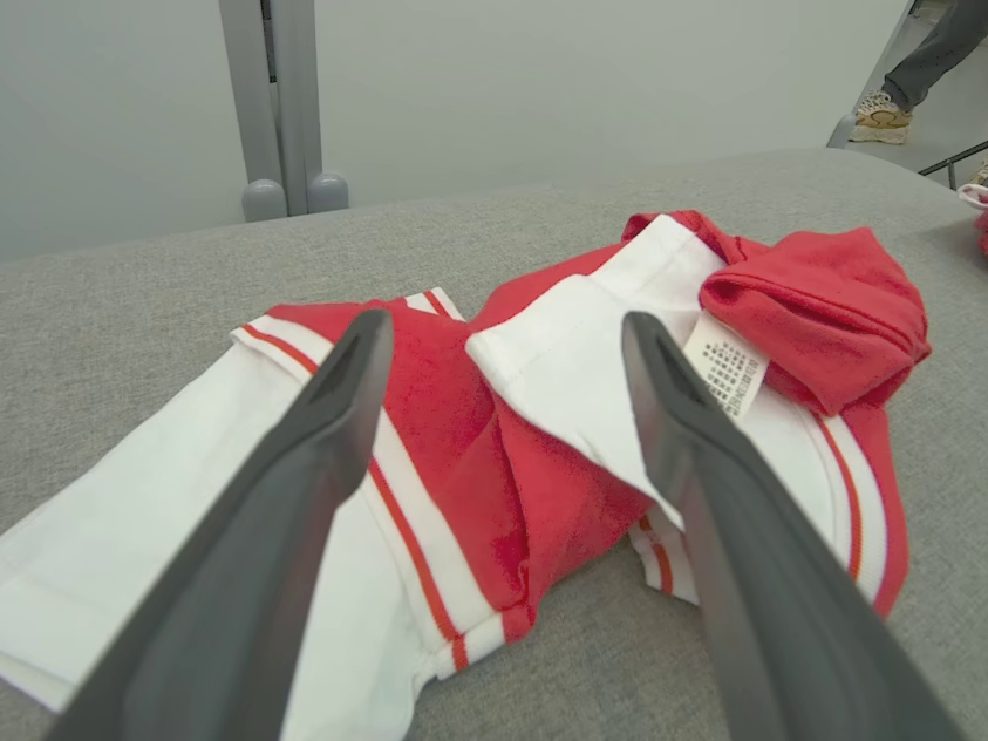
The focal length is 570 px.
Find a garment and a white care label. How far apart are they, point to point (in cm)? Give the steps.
Garment: at (496, 498), depth ~ 16.1 cm
White care label: at (730, 364), depth ~ 17.6 cm
Difference across the image ~ 8.1 cm
Depth difference = 17.6 - 16.1 = 1.5 cm
Distance = sqrt(difference across the image**2 + depth difference**2) = sqrt(8.1**2 + 1.5**2) = 8.2 cm
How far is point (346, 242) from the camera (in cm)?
30.8
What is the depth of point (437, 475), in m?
0.18
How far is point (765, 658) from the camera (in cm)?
5.6
